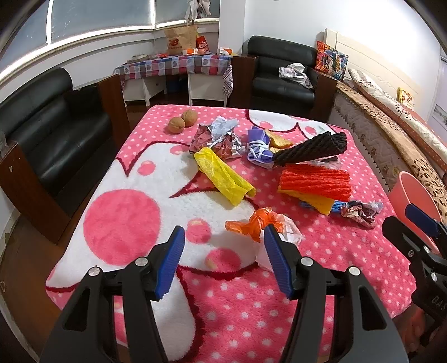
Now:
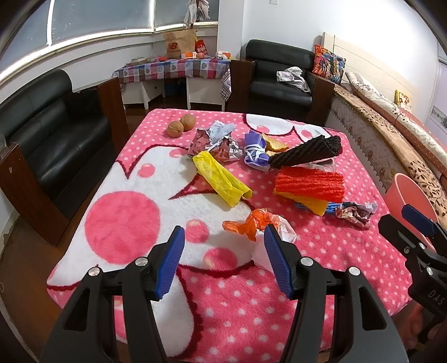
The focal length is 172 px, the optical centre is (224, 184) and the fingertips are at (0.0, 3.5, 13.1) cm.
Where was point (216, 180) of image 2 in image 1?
[219, 177]
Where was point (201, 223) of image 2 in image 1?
[203, 222]
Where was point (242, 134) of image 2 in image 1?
[245, 130]
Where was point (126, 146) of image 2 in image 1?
[126, 143]
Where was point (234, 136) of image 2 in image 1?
[236, 132]
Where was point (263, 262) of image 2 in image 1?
[266, 263]
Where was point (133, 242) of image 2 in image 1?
[133, 242]
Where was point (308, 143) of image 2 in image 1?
[314, 140]
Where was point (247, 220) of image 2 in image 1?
[251, 219]
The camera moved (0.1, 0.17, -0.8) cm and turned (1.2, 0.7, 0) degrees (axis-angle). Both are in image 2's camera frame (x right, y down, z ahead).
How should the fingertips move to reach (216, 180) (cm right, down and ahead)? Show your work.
Match in image 1: (219, 177)
Lens distortion: small
Corrected for the turn = (219, 177) rotated by (-1.2, -0.7, 0) degrees = (217, 181)
Shift in x = 217 − 216 = 1 px, too small to triangulate
Depth by eye ≈ 22.1 cm
Right of the camera = (x − centre x) × depth ÷ focal length = (216 − 224) × 22.1 ÷ 172 = -1.0 cm
Down from the camera = (y − centre y) × depth ÷ focal length = (180 − 184) × 22.1 ÷ 172 = -0.5 cm
Offset = (right, down, depth) − fingertips = (-1.0, -0.5, 22.1) − (0.0, 3.5, 13.1) = (-1.0, -4.0, 9.0) cm
Would the fingertips close on that exact spot? no
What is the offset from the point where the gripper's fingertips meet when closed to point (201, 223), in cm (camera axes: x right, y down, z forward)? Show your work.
Match in image 1: (203, 222)
Lens distortion: small
Corrected for the turn = (203, 222) rotated by (-1.2, -0.7, 0) degrees = (201, 226)
Shift in y = 226 − 223 = 3 px, too small to triangulate
Depth by eye ≈ 19.9 cm
Right of the camera = (x − centre x) × depth ÷ focal length = (201 − 224) × 19.9 ÷ 172 = -2.7 cm
Down from the camera = (y − centre y) × depth ÷ focal length = (223 − 184) × 19.9 ÷ 172 = 4.5 cm
Offset = (right, down, depth) − fingertips = (-2.7, 4.5, 19.9) − (0.0, 3.5, 13.1) = (-2.7, 1.0, 6.8) cm
Would the fingertips close on that exact spot? no
